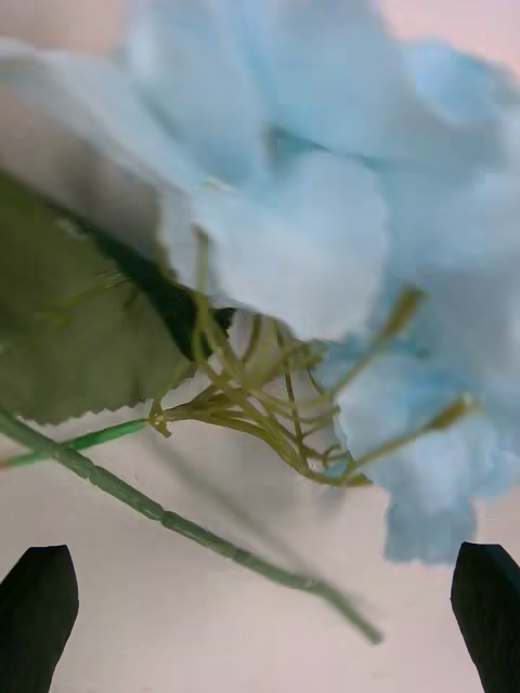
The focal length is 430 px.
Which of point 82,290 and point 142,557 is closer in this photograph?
point 82,290

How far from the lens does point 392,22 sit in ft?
0.40

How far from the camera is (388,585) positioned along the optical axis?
19.2 centimetres

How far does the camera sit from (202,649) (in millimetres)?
185

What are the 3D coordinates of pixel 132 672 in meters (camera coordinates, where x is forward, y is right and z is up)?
(0.183, -0.053, -0.141)

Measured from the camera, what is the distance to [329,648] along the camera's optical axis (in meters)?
0.20

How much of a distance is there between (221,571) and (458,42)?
20.3 centimetres

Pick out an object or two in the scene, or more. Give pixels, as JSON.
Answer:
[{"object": "blue flower", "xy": [358, 238]}]

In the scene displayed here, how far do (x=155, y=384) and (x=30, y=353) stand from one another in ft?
0.13

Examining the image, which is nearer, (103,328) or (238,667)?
(103,328)

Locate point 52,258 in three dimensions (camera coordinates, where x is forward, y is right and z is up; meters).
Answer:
(0.123, -0.059, 0.026)

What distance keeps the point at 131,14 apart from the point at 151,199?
1.80 inches

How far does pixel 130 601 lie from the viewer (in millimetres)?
170

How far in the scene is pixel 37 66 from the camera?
10.9 cm

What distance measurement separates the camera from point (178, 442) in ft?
0.50

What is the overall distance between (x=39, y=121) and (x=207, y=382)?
9.0cm

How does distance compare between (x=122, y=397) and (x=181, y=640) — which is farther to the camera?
(x=181, y=640)

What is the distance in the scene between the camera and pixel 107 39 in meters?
0.11
